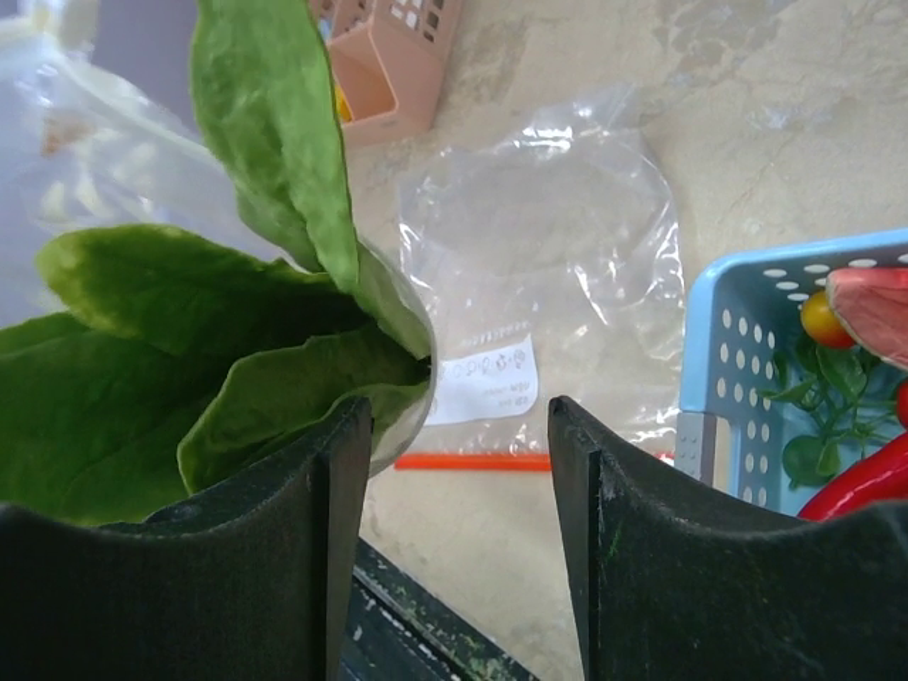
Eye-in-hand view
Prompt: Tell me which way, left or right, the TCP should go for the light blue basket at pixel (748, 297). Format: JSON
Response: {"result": "right"}

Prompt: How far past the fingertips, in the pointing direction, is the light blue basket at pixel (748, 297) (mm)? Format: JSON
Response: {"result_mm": 85}

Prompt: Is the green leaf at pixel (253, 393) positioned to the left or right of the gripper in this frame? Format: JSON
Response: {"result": "left"}

